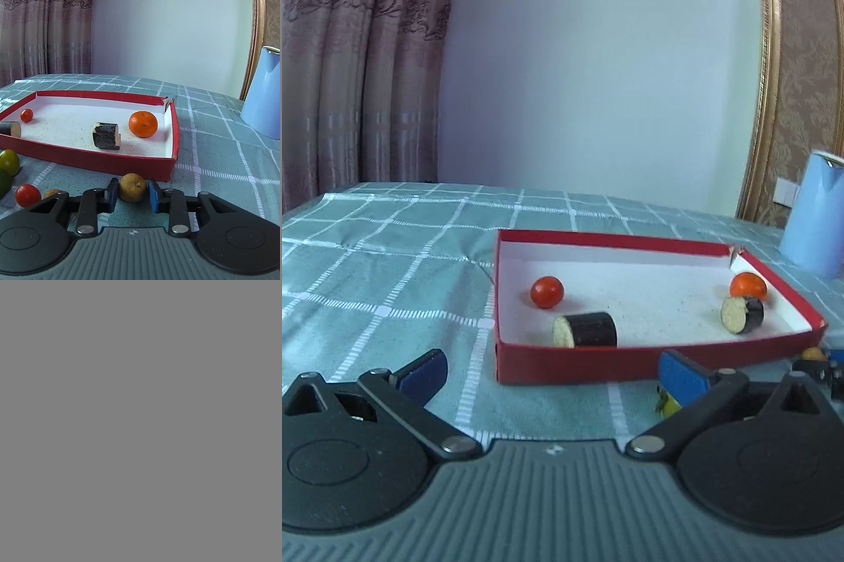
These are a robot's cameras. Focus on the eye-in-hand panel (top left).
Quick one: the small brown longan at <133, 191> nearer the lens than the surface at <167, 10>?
yep

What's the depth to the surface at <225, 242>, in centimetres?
Maybe 4.4 centimetres.

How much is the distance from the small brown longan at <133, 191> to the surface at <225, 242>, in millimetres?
It comes to 96 millimetres.

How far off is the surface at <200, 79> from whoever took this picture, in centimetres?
Looks like 98.4 centimetres.

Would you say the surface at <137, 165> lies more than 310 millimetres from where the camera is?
nope

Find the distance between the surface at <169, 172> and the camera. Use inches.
That's 6.8 inches.

